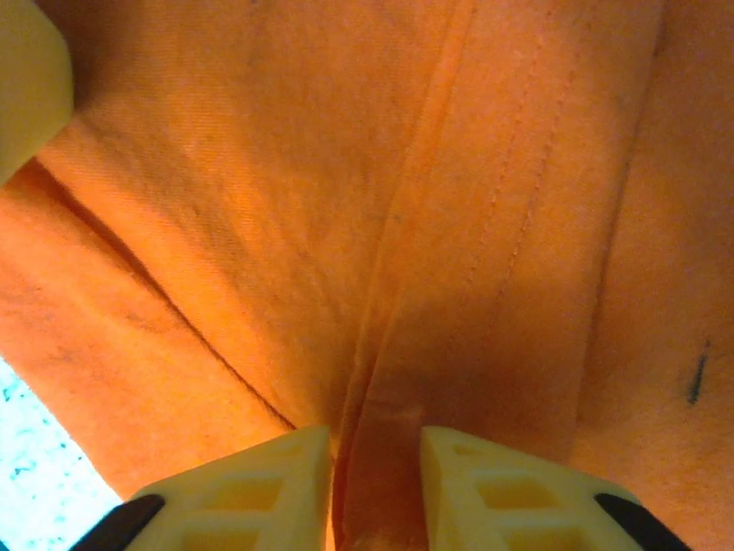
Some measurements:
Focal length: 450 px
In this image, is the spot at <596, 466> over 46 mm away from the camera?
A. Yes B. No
A
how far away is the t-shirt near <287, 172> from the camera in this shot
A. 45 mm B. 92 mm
B
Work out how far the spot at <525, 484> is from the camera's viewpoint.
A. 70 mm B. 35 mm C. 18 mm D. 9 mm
A
